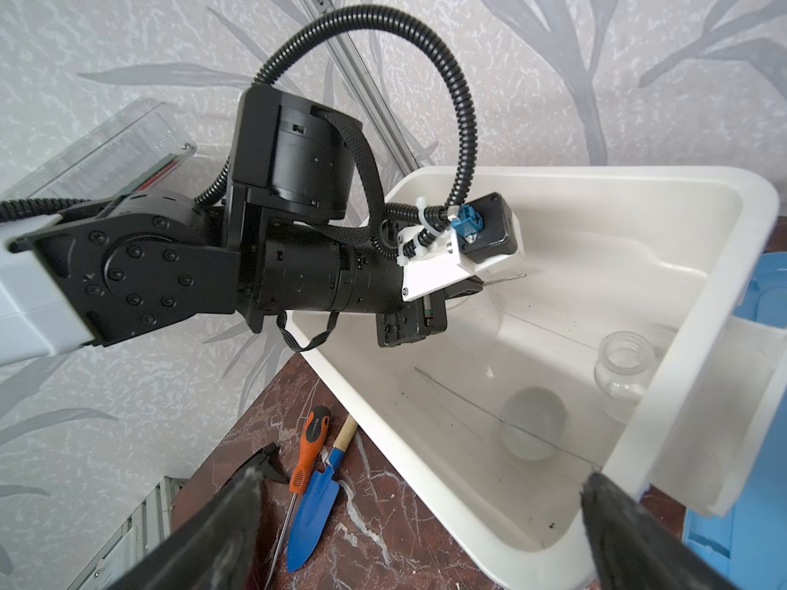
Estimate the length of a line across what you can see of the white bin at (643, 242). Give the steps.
Physical size: about 23.0 cm
Edges: (418, 494), (775, 192)
Size in pixels = sqrt((775 - 418)^2 + (494 - 192)^2) = 468 px
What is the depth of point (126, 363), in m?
0.523
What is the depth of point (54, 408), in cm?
48.4
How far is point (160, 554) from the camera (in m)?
0.066
